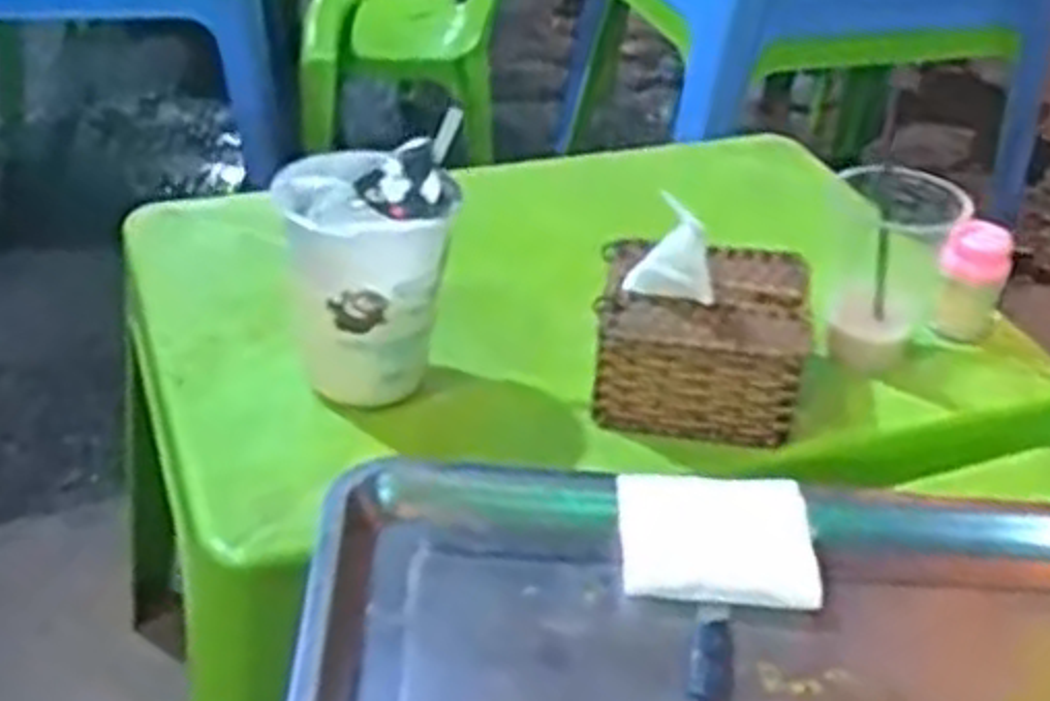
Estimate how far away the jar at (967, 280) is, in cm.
87.8
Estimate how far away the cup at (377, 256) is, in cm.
77.2
